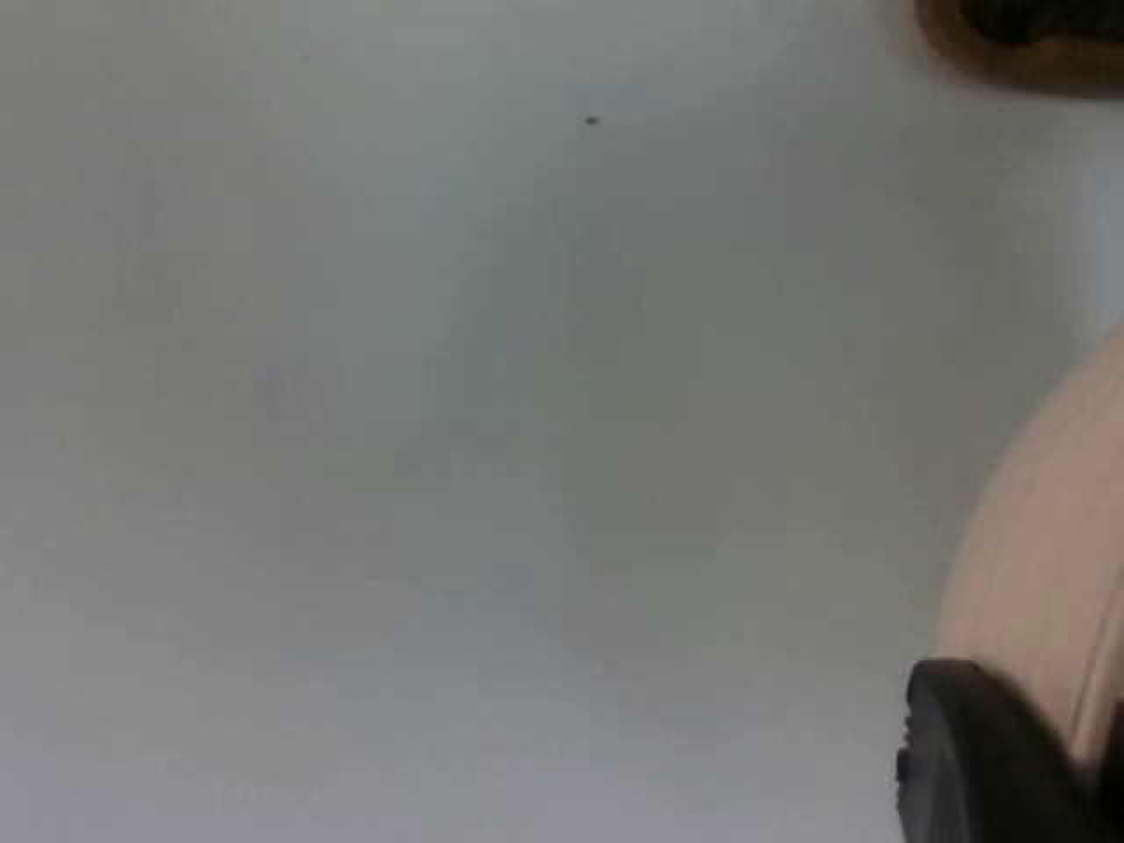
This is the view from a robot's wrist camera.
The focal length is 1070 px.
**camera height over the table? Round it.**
22cm

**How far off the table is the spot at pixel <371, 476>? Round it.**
0cm

